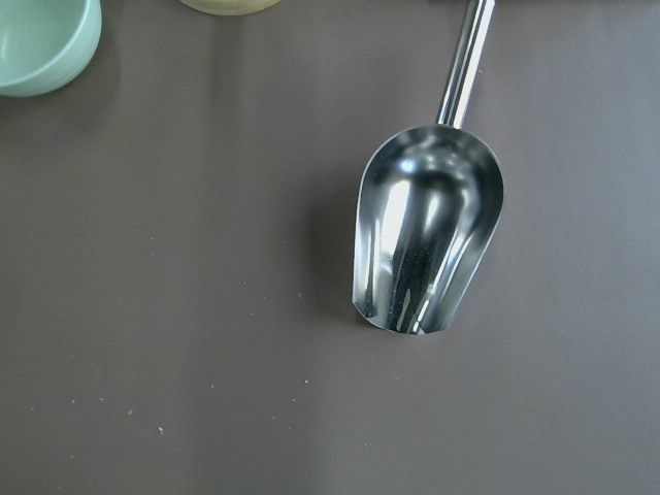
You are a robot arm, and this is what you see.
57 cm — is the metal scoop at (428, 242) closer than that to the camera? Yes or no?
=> Yes.
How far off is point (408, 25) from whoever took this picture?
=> 38.8 cm.
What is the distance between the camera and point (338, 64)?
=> 38.7 cm.
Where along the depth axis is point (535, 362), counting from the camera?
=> 34.2 cm.
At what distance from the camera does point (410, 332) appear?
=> 33.8 cm.
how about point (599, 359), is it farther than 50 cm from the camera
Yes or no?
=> No.
